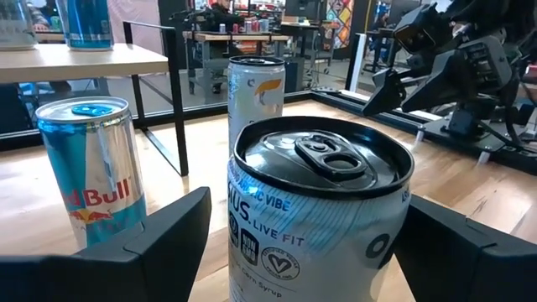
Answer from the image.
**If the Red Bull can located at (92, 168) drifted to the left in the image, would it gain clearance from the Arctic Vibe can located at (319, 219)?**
yes

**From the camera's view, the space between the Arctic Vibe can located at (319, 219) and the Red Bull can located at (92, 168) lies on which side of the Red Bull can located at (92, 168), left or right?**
right

